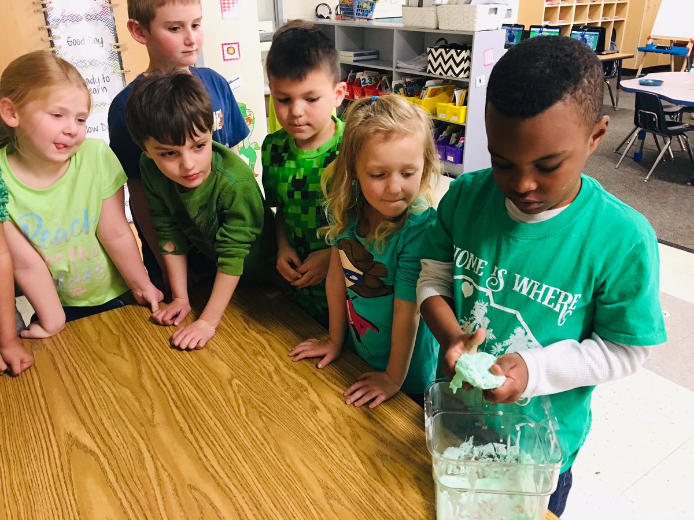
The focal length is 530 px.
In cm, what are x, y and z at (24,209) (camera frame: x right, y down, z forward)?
(-73, -11, 121)

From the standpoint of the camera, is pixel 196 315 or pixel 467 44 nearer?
pixel 196 315

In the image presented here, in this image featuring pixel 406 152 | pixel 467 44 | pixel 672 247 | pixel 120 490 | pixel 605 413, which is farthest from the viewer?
pixel 467 44

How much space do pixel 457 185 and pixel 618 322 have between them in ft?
1.18

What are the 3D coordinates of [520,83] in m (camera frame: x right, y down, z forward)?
(0.23, -0.23, 0.70)

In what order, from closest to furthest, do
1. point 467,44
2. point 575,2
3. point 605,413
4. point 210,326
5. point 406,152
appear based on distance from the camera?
point 406,152 < point 210,326 < point 605,413 < point 467,44 < point 575,2

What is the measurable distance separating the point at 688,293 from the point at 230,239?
2890 mm

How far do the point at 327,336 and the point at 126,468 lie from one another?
49cm

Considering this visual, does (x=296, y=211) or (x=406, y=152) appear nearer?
(x=406, y=152)

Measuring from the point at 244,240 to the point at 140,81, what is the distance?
469 mm

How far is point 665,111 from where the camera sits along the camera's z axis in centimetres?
534

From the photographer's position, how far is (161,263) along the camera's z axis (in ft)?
5.35

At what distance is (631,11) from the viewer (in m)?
9.49

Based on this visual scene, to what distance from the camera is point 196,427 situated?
98 centimetres

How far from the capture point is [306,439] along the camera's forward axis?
94cm

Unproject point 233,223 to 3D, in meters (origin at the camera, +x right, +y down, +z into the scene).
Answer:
(-0.28, -0.09, 1.30)

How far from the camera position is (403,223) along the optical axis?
109cm

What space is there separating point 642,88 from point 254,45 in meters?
3.64

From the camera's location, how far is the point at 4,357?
3.81ft

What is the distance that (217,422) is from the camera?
0.99m

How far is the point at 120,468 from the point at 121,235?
0.64 meters

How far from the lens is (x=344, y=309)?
1234 millimetres
